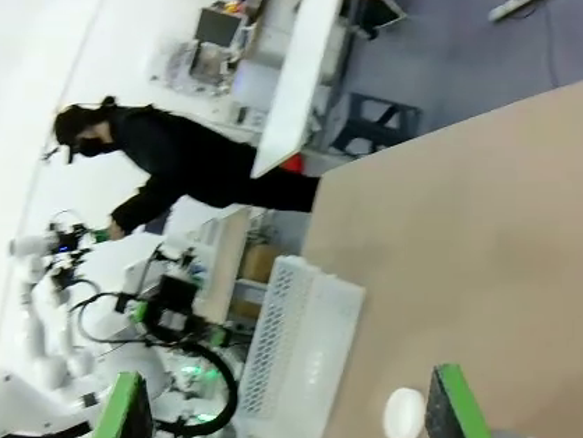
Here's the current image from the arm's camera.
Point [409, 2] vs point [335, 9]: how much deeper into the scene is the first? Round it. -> Approx. 1.9 meters
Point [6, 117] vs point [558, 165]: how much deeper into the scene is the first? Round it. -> Approx. 3.4 meters
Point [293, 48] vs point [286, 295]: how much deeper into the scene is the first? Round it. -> Approx. 0.9 meters
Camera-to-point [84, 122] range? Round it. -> Approx. 1.7 meters
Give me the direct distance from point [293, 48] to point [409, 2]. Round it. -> Approx. 1.9 meters
